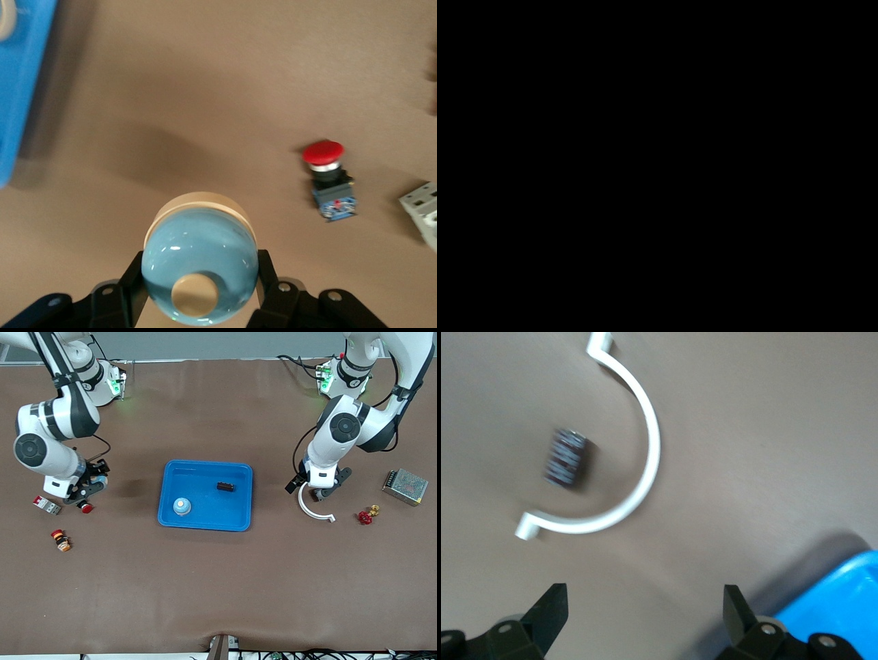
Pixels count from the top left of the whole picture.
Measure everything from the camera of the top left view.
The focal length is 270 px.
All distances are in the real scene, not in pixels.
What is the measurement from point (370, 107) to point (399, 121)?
0.112ft

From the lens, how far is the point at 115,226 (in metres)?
0.33

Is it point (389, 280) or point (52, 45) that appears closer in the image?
point (52, 45)

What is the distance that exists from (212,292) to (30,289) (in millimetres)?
403

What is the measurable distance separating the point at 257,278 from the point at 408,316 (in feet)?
1.12

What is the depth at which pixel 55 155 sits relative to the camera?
0.30m

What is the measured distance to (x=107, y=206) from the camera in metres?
0.32

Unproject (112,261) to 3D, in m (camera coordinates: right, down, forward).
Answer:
(-0.142, 0.129, 0.349)

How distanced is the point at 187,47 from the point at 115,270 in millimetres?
295

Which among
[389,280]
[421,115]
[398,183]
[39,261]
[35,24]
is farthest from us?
[39,261]

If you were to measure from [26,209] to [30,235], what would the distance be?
38 mm

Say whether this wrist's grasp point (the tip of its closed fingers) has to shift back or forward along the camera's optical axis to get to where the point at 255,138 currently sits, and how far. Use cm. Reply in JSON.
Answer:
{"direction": "forward", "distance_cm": 11.3}

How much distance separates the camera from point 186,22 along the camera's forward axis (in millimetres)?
243

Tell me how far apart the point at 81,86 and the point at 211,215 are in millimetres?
227

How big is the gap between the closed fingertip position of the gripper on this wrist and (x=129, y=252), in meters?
0.21

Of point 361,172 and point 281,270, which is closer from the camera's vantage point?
point 361,172

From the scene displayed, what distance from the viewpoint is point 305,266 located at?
1.076 ft

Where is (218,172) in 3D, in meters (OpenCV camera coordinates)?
(-0.001, 0.007, 0.293)

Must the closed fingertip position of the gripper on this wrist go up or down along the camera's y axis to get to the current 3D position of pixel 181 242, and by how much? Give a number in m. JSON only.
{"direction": "up", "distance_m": 0.026}

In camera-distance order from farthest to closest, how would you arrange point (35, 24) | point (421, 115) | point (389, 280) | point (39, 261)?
point (39, 261) → point (389, 280) → point (421, 115) → point (35, 24)

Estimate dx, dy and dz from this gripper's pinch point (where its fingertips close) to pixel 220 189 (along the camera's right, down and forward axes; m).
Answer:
(0.011, -0.033, 0.136)

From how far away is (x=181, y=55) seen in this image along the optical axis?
0.831 feet

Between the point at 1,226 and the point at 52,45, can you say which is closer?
the point at 52,45

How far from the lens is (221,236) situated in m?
0.12

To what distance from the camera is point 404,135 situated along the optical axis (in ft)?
0.87

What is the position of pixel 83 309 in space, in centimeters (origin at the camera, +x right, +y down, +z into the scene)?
(-5.6, 5.9, 10.7)

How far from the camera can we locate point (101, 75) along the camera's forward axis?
0.868 ft
